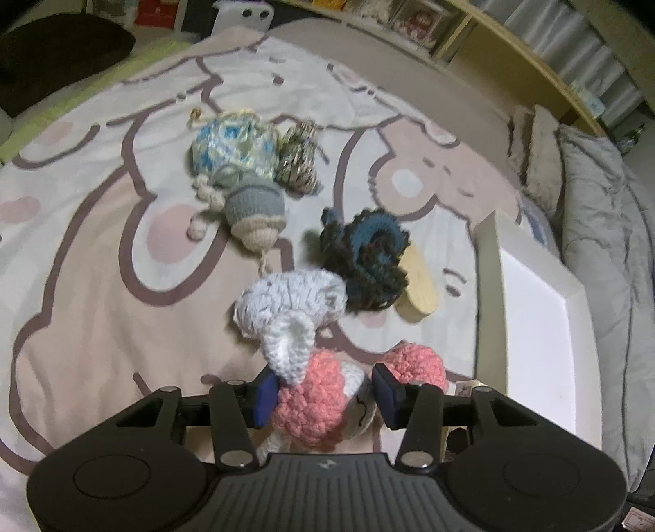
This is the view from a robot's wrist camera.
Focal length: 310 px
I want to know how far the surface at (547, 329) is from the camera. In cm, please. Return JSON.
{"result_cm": 38.1}

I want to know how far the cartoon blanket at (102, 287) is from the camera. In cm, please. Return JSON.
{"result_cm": 16.9}

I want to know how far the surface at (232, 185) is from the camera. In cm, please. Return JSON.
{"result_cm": 23.6}

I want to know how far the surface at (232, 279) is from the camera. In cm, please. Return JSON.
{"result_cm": 21.8}

